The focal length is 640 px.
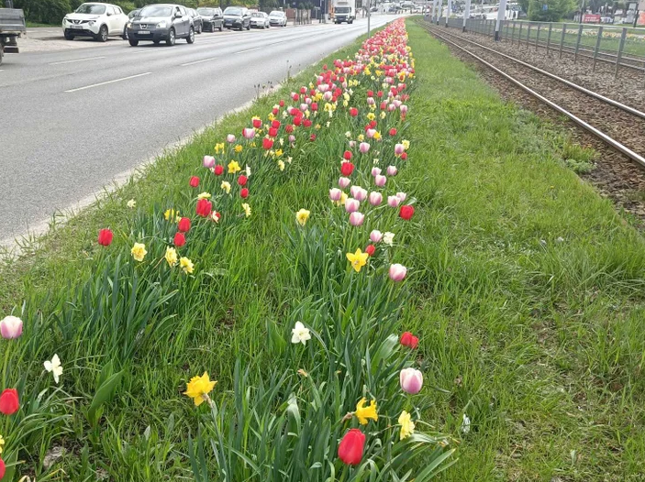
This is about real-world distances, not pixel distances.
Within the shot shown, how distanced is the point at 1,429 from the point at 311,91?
6.25 meters

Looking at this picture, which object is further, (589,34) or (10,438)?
(589,34)

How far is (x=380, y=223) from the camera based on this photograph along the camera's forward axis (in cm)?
376

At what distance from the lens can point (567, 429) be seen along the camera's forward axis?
8.26 feet

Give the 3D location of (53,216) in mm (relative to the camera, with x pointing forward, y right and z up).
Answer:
(4470, -1924, 175)

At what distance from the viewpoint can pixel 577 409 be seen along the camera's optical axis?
8.72 feet

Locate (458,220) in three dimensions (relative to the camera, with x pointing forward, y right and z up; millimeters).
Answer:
(4785, 992, 147)

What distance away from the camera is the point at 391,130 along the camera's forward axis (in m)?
5.13

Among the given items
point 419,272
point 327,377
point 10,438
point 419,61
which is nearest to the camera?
point 10,438

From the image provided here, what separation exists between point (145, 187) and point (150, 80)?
32.8 feet

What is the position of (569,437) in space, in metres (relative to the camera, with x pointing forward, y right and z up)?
(2.46, 0.93, -0.75)

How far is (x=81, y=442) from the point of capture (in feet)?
7.09

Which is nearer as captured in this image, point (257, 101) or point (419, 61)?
point (257, 101)

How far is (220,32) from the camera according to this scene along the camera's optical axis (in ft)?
149

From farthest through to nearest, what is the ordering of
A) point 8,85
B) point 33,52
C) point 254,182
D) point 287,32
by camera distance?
point 287,32 > point 33,52 > point 8,85 > point 254,182

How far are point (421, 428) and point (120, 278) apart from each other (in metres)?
1.35

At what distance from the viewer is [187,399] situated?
240 cm

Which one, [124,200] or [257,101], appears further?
[257,101]

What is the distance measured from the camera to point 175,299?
283 centimetres

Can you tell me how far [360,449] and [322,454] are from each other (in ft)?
0.78

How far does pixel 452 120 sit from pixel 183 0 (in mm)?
55585

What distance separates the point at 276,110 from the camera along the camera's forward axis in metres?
6.16

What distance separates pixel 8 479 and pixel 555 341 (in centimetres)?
257
